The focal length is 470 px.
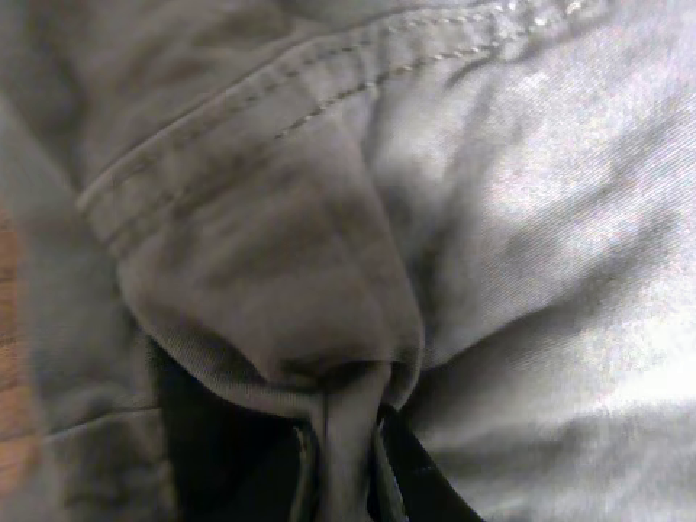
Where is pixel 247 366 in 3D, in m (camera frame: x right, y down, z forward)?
(-0.023, 0.024, 0.108)

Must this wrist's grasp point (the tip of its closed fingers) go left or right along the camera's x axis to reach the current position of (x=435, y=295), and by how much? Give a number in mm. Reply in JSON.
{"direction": "right", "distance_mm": 23}

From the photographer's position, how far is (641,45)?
12.3 cm

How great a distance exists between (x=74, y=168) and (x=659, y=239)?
0.15 m

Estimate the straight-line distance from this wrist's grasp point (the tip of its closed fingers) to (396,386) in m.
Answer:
0.02

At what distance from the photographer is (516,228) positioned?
0.12 metres

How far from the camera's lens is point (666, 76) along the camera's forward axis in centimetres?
12.5

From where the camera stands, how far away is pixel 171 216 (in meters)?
0.11

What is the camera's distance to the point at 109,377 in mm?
105

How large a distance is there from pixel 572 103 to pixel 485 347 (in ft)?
0.22

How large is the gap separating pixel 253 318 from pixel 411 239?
43 mm

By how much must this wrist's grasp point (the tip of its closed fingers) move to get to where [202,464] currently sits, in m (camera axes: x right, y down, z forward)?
(-0.032, 0.012, 0.010)

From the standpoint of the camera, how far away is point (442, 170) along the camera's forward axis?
117mm

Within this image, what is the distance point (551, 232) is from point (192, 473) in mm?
105

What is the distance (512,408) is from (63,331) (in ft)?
0.35

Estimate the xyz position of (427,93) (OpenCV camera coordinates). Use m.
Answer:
(0.020, -0.042, 0.117)

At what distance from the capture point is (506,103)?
119 mm

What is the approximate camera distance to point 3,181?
101 millimetres

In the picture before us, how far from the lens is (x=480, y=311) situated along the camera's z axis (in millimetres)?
118

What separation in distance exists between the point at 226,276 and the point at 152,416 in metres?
0.04

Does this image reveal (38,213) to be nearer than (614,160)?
Yes

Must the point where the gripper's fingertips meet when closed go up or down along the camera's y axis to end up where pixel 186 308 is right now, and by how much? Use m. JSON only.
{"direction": "up", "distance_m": 0.023}

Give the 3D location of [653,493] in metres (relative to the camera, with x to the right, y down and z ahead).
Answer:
(0.081, 0.062, 0.125)
